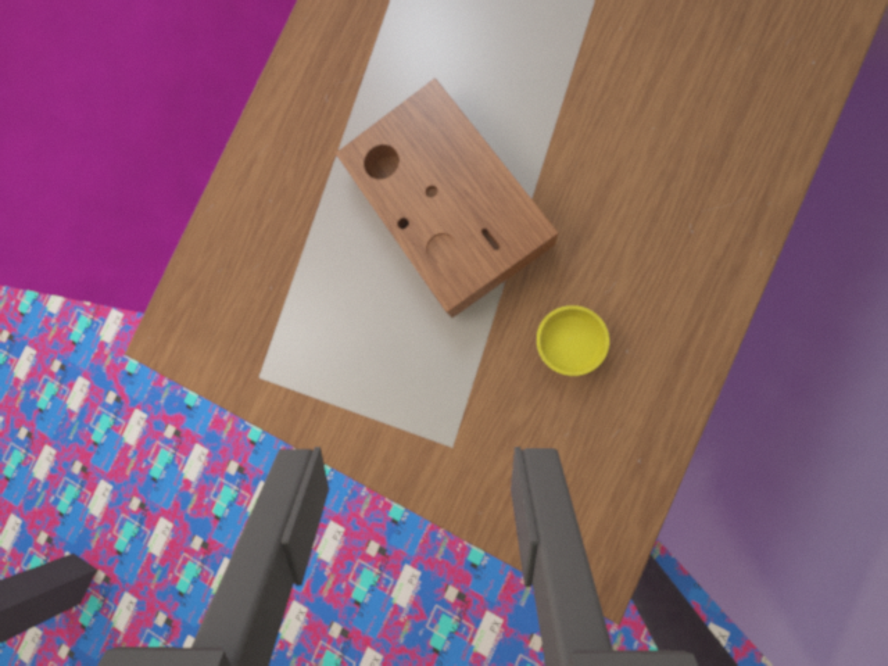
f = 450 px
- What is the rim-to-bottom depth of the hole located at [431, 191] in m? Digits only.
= 0.007
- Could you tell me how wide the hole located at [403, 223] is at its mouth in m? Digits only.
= 0.012
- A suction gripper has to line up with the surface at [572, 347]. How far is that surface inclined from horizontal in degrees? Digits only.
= 0
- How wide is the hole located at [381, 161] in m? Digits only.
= 0.036
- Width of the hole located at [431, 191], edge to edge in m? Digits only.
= 0.012
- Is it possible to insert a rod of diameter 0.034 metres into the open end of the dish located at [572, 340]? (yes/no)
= yes
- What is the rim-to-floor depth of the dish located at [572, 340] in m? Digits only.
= 0.014
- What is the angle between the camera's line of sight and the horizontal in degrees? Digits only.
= 78
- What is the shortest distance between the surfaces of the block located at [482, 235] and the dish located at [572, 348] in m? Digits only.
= 0.052
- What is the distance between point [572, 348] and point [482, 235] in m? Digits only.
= 0.133
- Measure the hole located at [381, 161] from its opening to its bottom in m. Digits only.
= 0.023
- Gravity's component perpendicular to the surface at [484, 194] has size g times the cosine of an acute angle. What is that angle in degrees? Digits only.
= 0
